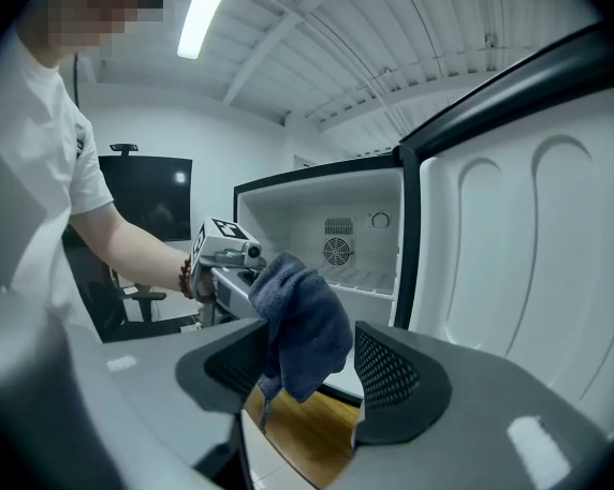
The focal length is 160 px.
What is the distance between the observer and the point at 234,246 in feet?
0.716

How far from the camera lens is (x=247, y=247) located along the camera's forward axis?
22.6 cm

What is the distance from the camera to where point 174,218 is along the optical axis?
1156mm

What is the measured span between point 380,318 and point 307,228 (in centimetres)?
35.5

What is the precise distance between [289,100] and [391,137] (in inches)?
79.60

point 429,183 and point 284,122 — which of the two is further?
point 284,122

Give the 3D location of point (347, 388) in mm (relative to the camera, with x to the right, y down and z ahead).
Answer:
(80, 300, 267)

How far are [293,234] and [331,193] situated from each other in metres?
0.257

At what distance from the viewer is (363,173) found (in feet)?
0.713

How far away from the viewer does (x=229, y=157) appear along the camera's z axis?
172.3 cm

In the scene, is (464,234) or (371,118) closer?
(464,234)

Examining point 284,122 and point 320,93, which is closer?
point 320,93

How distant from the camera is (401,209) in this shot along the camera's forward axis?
20.0cm

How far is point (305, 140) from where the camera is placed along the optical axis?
228.2 cm

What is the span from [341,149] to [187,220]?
119.89 inches

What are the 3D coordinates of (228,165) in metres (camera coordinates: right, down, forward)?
(-0.955, -0.949, 1.729)

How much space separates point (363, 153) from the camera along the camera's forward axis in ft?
11.186
